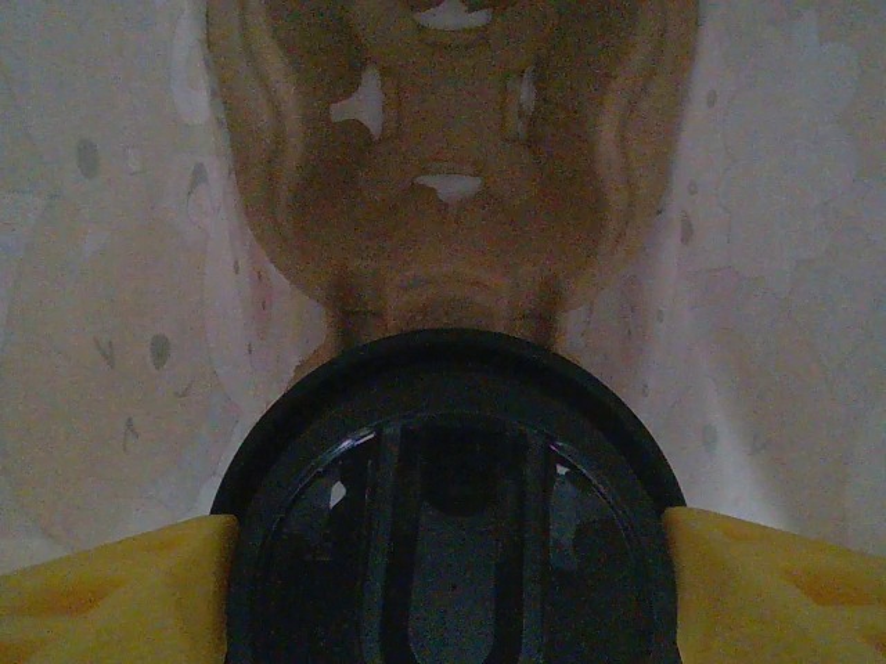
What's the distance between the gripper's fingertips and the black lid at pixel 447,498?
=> That's about 0.012 meters.
